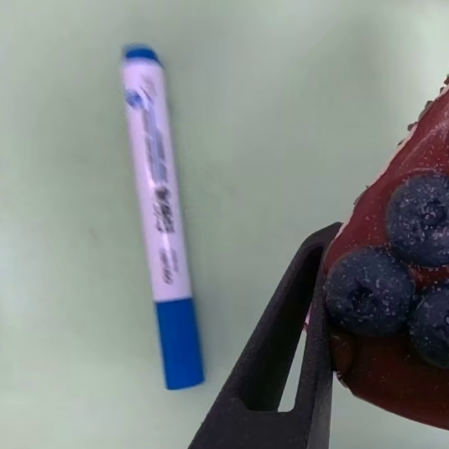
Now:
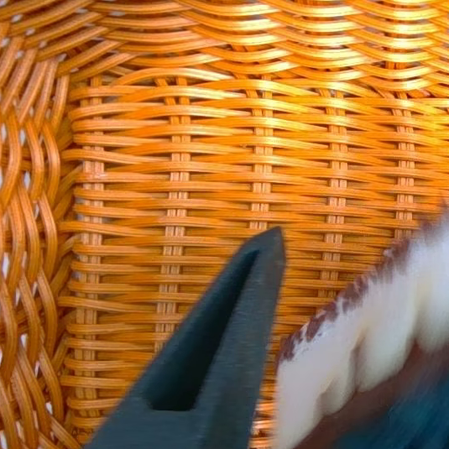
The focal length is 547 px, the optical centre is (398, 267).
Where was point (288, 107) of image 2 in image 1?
out of view
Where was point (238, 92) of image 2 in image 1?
out of view
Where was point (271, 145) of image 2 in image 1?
out of view
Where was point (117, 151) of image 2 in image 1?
out of view
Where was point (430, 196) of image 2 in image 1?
out of view
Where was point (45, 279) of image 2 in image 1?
out of view
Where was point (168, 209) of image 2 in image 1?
out of view
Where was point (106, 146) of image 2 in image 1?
out of view
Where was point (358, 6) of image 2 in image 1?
out of view
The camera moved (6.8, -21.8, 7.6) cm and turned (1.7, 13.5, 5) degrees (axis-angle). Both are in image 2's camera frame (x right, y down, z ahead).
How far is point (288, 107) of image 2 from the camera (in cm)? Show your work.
Match in image 1: out of view, so can't triangulate
Estimated depth ≈ 17.6 cm
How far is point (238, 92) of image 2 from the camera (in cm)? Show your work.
Match in image 1: out of view, so can't triangulate
Estimated depth ≈ 17.4 cm
